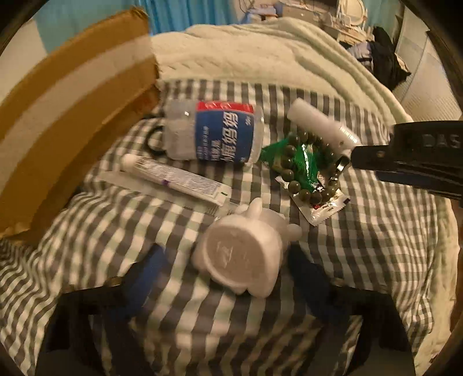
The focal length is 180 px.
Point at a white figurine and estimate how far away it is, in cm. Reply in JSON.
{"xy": [243, 254], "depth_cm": 9.3}
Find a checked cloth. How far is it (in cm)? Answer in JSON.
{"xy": [361, 246], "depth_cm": 13.4}
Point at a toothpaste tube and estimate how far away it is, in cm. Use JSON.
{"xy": [173, 176], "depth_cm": 15.7}
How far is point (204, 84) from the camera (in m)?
0.207
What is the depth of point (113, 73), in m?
0.116
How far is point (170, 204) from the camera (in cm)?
14.7
